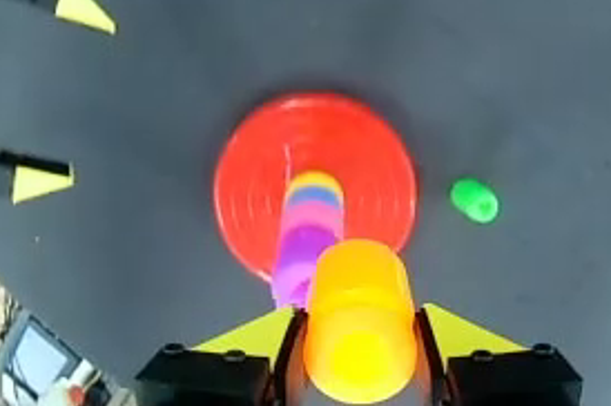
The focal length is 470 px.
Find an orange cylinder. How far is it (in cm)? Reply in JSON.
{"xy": [357, 351], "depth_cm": 10.7}
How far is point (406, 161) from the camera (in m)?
0.386
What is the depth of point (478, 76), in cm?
40.6
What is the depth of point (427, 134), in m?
0.408
